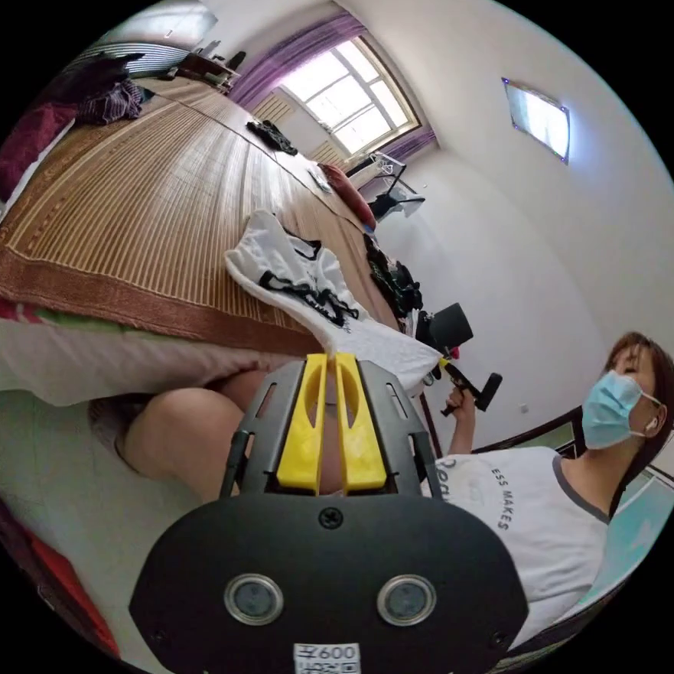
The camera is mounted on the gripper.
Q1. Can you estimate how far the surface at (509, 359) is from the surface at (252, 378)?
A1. The Euclidean distance from the surface at (252, 378) to the surface at (509, 359) measures 4.11 m.

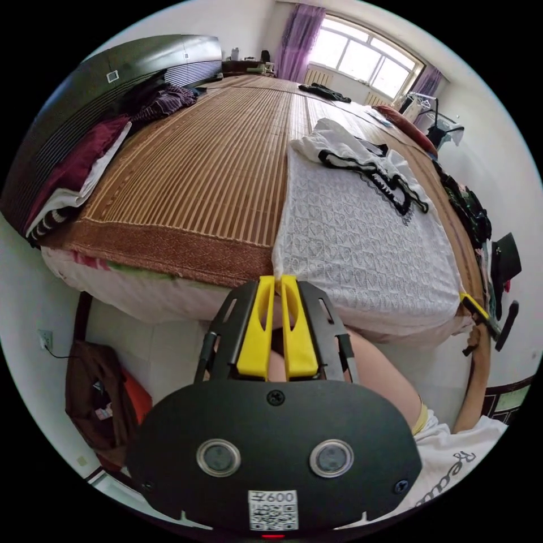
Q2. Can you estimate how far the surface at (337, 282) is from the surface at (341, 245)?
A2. The Euclidean distance from the surface at (341, 245) to the surface at (337, 282) measures 0.07 m.

